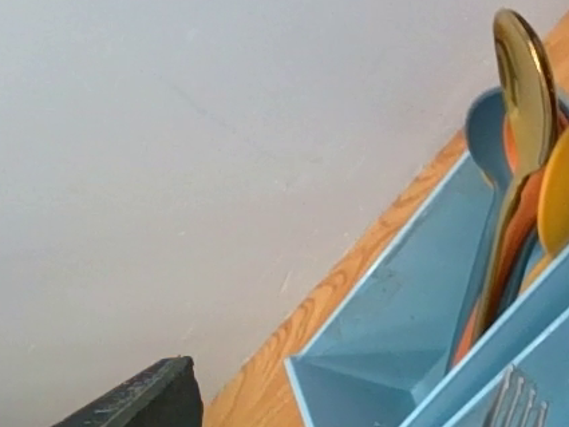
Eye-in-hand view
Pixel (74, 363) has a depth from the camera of 51.2 centimetres.
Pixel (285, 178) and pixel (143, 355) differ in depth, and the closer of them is pixel (285, 178).
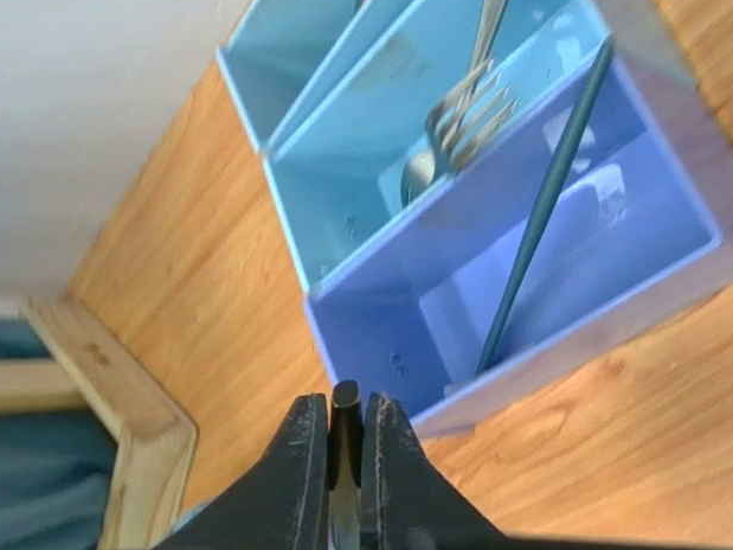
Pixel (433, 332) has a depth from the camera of 38.1 centimetres.
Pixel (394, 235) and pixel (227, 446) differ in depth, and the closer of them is pixel (394, 235).
